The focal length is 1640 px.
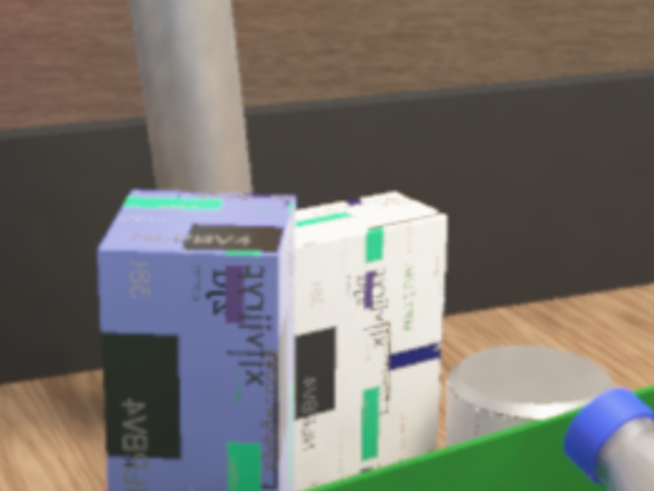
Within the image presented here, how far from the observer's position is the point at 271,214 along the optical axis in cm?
63.6

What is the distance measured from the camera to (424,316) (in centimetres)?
73.2

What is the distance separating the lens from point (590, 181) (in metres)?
1.10

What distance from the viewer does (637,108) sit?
43.16 inches
